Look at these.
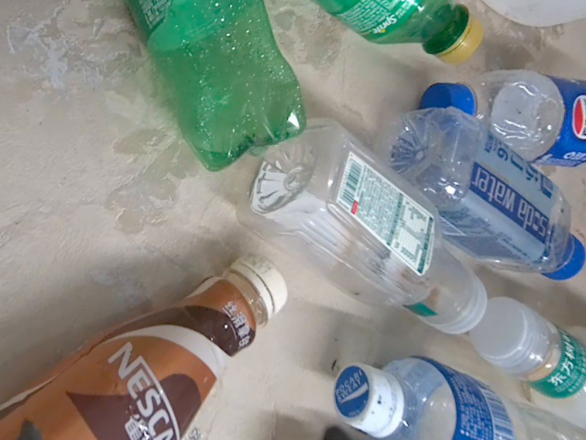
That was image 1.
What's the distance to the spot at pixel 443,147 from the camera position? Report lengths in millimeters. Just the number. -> 314
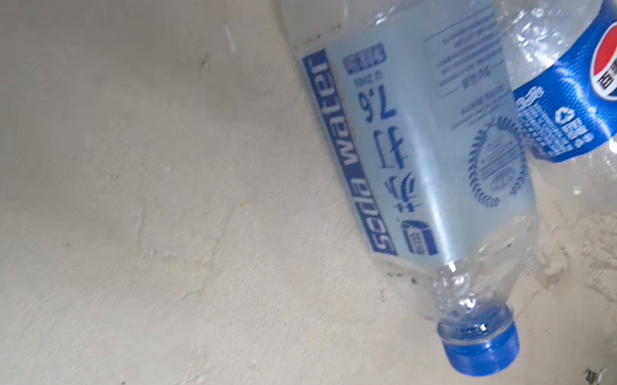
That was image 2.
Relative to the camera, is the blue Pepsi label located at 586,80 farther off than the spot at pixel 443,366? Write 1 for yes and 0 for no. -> 0
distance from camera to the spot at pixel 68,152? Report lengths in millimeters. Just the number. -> 154
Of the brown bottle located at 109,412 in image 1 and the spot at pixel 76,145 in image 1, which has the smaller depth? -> brown bottle located at 109,412 in image 1
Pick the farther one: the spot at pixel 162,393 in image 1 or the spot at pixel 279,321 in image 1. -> spot at pixel 279,321 in image 1
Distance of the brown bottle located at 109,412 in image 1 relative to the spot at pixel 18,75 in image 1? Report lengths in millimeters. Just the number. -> 149
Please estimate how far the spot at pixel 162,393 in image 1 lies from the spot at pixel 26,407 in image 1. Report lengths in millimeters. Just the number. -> 55
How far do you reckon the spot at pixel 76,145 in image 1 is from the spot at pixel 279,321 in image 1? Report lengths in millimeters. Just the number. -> 148
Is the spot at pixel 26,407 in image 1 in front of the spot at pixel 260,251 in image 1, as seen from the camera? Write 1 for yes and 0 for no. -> 1
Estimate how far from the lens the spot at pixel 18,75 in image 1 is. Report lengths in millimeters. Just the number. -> 225
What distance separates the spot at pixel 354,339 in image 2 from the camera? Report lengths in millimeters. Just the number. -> 206
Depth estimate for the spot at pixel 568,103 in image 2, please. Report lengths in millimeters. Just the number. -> 189
